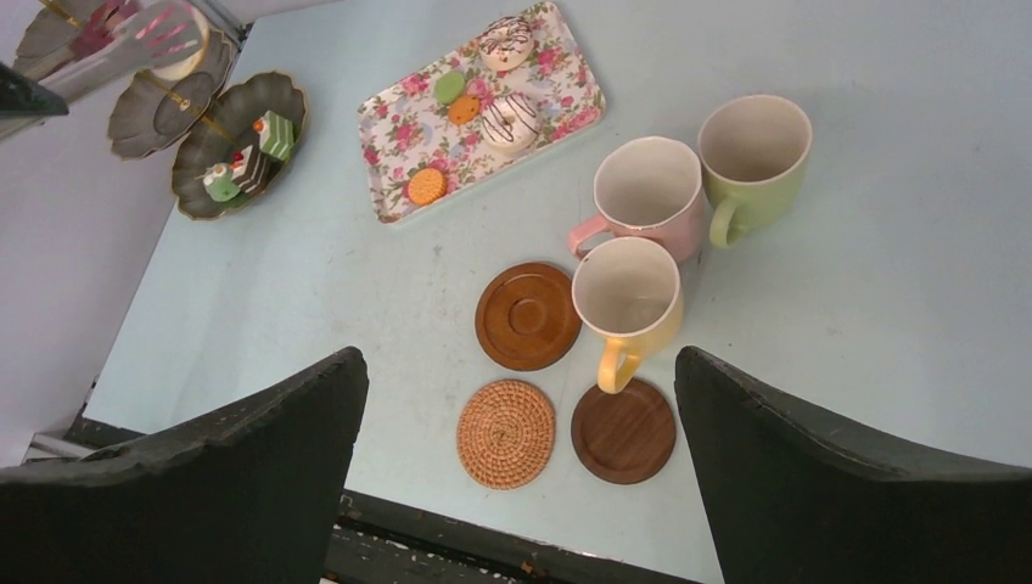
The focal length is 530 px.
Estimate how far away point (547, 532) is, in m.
0.448
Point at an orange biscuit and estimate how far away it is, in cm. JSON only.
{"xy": [427, 183], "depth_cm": 62.0}
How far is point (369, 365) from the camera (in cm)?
57.3
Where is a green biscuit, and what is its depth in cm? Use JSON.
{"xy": [449, 85], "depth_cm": 67.0}
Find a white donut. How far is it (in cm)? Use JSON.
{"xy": [506, 39], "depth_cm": 62.6}
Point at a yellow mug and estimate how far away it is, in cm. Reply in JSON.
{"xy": [628, 298], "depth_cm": 45.8}
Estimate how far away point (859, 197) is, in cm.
45.1
